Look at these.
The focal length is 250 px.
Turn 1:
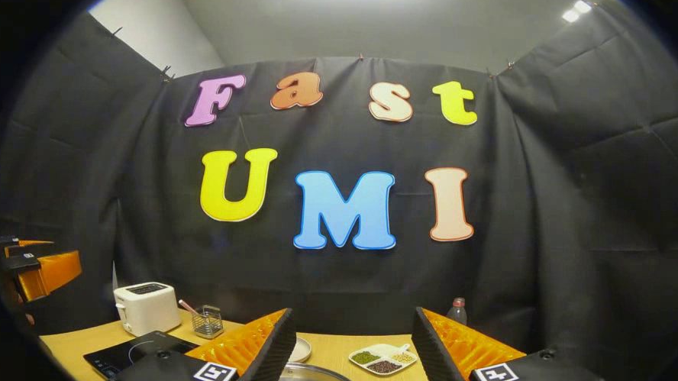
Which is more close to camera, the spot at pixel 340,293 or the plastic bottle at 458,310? Going with the plastic bottle at 458,310.
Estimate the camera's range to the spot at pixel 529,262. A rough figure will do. Estimated at 68 cm.
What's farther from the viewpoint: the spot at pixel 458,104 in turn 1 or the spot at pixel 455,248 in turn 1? The more distant is the spot at pixel 458,104 in turn 1.
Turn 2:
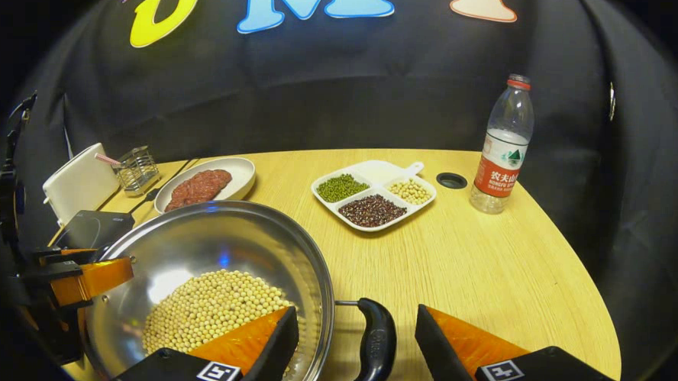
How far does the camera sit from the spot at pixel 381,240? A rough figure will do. Depth: 29 cm.
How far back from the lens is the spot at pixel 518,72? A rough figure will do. About 40 cm from the camera.
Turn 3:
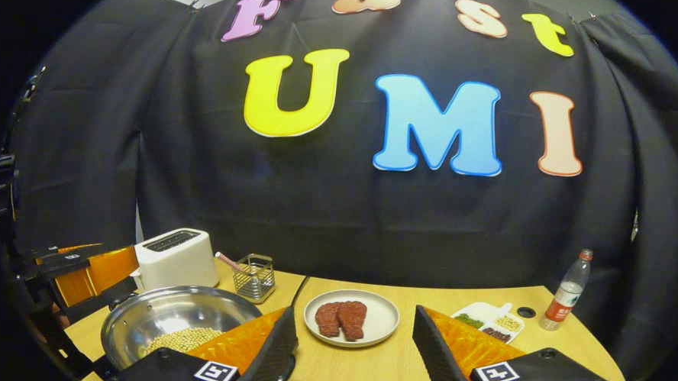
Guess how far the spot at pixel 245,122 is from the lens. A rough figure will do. Roughly 71 cm from the viewpoint.
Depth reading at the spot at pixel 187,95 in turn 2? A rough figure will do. It's 54 cm away.
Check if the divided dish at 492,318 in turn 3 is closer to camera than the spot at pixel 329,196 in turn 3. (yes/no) yes
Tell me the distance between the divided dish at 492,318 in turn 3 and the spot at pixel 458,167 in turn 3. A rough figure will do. I get 44 cm.
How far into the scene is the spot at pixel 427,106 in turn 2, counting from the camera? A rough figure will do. I'd say 50 cm.
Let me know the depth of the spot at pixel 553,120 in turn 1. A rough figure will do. Estimated at 62 cm.
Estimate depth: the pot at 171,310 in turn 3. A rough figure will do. Approximately 32 cm.
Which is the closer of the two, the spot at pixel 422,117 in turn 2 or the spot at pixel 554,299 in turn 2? The spot at pixel 554,299 in turn 2 is in front.
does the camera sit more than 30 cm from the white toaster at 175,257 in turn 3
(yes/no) yes
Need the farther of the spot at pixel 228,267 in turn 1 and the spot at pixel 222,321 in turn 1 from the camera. That's the spot at pixel 228,267 in turn 1.
